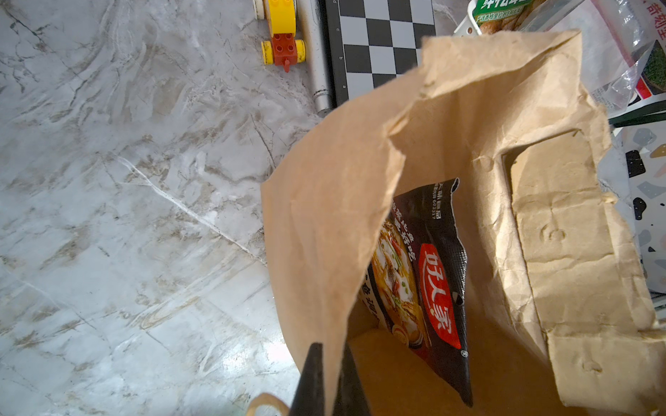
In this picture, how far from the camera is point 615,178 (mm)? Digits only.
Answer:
526
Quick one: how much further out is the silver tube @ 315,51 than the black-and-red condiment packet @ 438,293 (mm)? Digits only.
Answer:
208
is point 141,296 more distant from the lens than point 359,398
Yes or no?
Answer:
yes
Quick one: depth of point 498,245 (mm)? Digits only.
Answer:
141
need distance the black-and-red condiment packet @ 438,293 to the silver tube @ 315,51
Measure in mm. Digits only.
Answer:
341
